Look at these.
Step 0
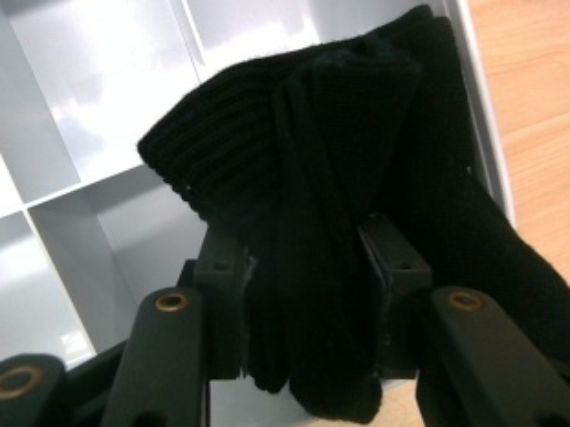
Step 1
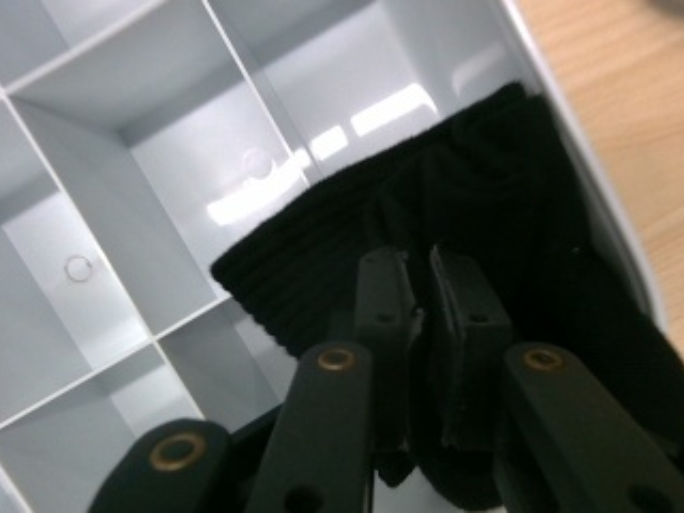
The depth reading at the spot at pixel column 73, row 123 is 157 mm.
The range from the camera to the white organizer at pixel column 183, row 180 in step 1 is 187 mm.
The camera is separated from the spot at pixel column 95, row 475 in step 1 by 179 mm.
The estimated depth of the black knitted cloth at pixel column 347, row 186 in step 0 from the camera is 90 mm.
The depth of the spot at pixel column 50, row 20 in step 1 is 182 mm.
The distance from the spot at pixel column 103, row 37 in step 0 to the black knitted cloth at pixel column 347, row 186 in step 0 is 121 mm.
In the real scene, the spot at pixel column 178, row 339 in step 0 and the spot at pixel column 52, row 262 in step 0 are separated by 72 mm, point to point.
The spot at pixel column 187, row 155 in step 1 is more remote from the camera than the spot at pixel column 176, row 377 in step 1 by 41 mm.
